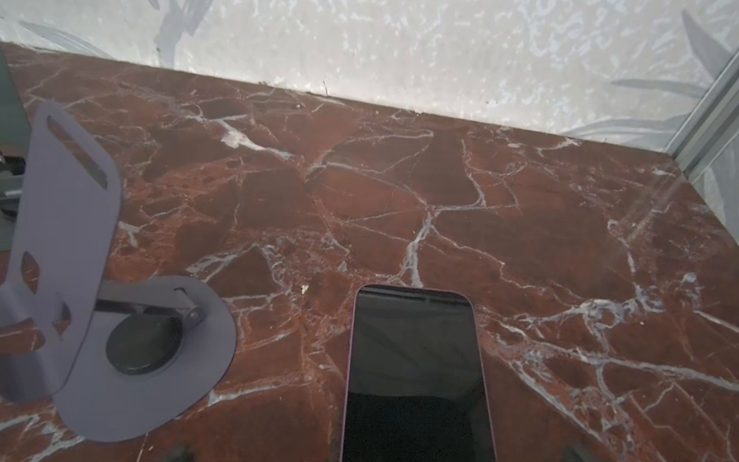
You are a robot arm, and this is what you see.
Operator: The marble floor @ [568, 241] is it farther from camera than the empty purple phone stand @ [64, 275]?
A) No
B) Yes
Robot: B)
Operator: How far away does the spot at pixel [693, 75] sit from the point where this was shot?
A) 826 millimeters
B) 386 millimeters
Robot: B)
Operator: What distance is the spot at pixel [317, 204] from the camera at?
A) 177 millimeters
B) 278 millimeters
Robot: B)
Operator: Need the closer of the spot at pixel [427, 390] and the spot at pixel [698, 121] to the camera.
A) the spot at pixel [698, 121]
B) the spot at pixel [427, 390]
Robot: B)
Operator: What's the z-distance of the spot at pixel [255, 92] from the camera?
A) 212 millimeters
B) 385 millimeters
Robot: B)
